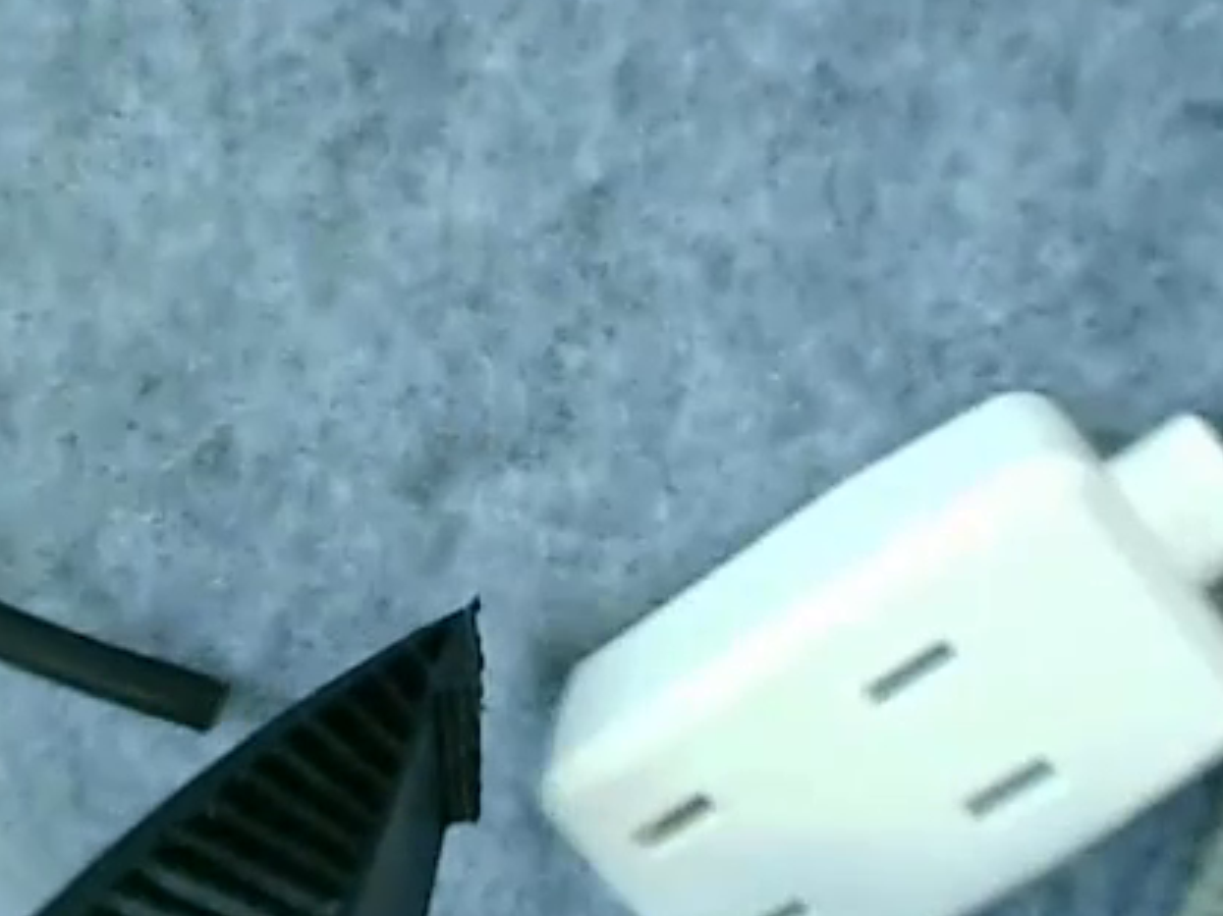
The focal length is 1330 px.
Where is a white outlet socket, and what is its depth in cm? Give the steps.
Pixel: (906, 705)
Edge pixels: (805, 508), (1047, 870)
Size in the image = √((1047 − 805)² + (870 − 508)²) = 435 px
Real size ≈ 3.2 cm
Distance = focal length × real size / size in the image = 1330 × 3.2 / 435 = 9.8 cm
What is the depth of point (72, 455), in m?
0.127
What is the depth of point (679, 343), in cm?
10.5
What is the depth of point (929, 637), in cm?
9.4
